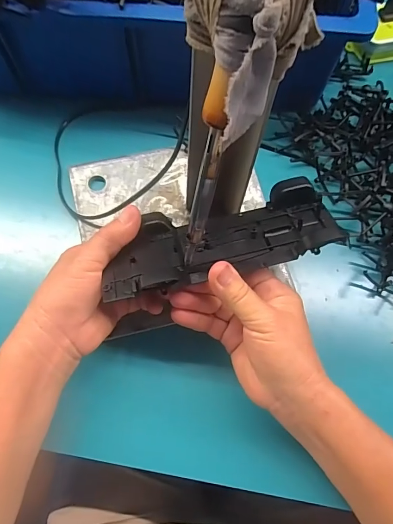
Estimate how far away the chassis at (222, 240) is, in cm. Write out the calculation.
Edges: (102, 294), (346, 233)
Physical size ≈ 20.0 cm
Size in pixels = √((346 - 102)² + (294 - 233)²) = 252 px
Focal length ≈ 370 px
Distance from the camera = focal length × physical size / size in pixels = 370 × 20.0 / 252 = 29.4 cm
